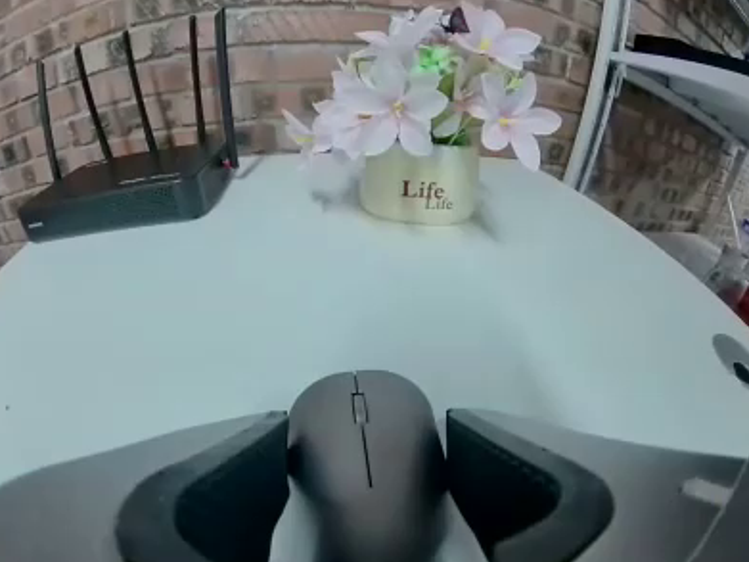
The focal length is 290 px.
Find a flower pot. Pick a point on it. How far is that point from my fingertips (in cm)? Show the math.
Where the fingertips would meet: at (382, 405), depth ≈ 11.0 cm
Flower pot: at (431, 188), depth ≈ 25.9 cm
Forward = object depth − fingertip depth = 25.9 − 11.0 = 14.9 cm
Right of the fingertips ≈ 5.6 cm
Down from the fingertips ≈ -13.1 cm
Straight-line distance = √(forward² + right² + down²) = √(14.9² + 5.6² + (-13.1)²) = 20.6 cm
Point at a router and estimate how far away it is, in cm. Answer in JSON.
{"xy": [177, 183], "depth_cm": 25.3}
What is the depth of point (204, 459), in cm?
5.4
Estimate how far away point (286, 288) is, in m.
0.201
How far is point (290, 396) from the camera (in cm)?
13.7
